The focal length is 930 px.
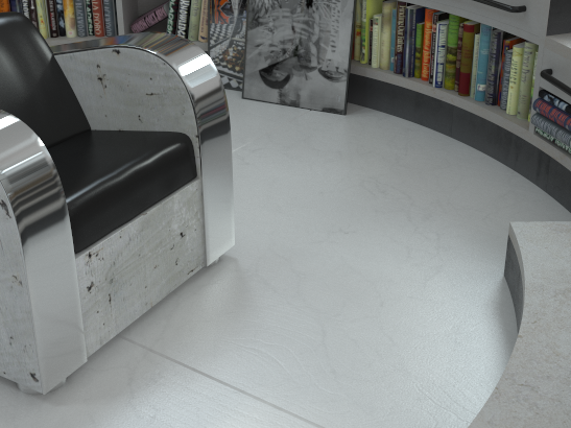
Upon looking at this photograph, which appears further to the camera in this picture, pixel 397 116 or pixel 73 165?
pixel 397 116

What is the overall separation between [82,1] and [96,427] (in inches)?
102

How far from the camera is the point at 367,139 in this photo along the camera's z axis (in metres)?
3.59

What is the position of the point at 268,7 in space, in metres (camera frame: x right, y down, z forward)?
(-0.07, -0.86, 3.84)

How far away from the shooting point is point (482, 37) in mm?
3354

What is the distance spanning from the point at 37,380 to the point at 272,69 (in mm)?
2092

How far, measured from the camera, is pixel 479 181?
128 inches

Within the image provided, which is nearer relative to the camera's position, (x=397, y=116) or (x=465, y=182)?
(x=465, y=182)

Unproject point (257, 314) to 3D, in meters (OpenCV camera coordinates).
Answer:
(-0.08, 0.27, 2.51)

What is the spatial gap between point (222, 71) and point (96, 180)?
1949 millimetres

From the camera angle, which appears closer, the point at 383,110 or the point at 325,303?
the point at 325,303

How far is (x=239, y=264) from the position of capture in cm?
274

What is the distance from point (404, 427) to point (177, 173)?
0.88 metres

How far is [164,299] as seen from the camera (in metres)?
2.58

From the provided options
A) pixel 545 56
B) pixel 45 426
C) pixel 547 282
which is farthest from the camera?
pixel 545 56

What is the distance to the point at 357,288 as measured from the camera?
8.60 feet

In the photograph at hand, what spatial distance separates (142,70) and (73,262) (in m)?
0.62

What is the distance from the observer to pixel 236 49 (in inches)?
158

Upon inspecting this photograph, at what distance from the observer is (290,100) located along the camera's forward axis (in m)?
3.91

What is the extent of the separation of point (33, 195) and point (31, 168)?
0.19ft

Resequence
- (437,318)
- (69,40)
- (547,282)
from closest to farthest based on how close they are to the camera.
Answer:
1. (547,282)
2. (437,318)
3. (69,40)

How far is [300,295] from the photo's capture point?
2.59 meters

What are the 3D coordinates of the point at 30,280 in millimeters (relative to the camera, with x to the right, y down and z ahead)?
(-554, 144, 2016)
